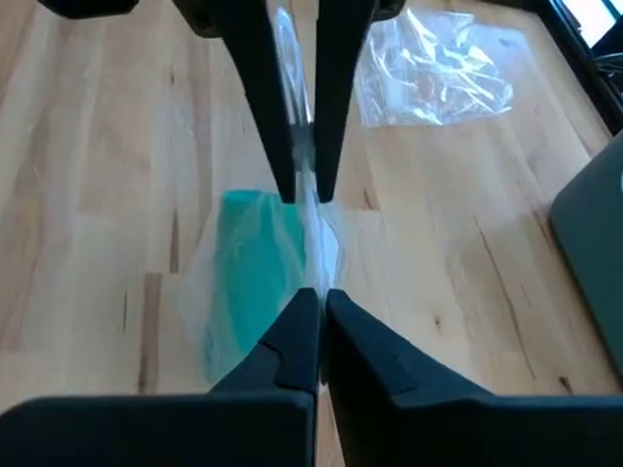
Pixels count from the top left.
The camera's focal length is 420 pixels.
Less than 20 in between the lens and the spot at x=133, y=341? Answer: yes
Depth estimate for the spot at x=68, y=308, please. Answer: 9.0 in
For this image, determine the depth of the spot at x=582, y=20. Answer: 22.4 in
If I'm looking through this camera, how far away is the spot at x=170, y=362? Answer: 9.1 in
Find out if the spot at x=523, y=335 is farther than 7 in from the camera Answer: yes
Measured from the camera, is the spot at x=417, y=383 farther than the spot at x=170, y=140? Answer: no
